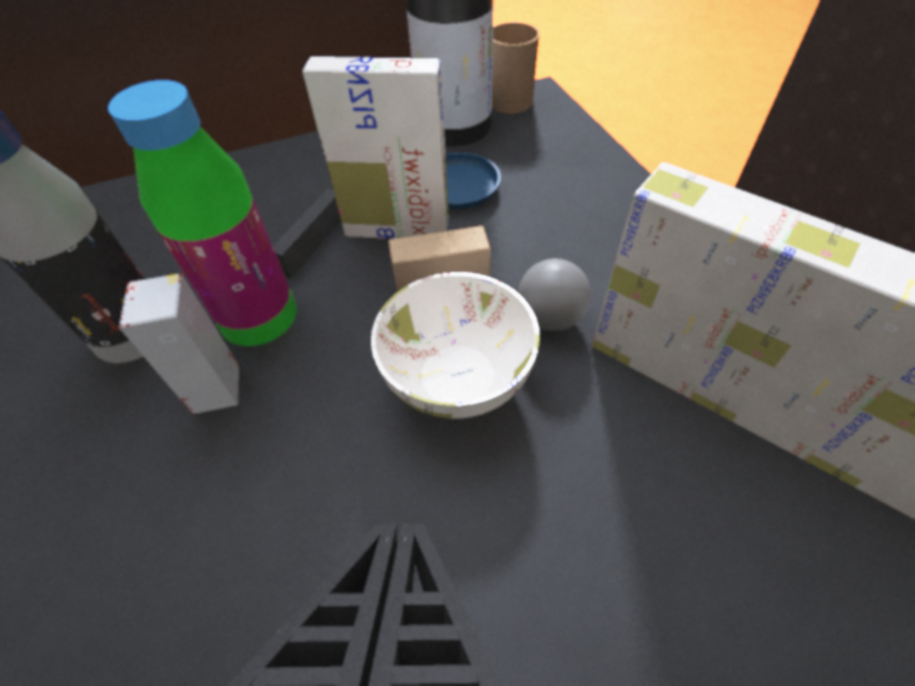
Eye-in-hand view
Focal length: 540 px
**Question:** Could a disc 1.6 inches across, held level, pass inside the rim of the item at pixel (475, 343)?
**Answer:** yes

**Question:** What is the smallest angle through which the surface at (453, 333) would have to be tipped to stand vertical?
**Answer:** 46°

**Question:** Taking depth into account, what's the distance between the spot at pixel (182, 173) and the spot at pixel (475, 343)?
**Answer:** 6.4 inches

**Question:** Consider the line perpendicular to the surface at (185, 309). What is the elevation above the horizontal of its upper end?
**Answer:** 0°

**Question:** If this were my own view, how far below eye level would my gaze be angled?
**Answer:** 53°

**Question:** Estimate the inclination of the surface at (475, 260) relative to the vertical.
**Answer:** 0°

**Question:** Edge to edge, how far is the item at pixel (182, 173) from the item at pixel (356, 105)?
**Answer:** 2.3 inches

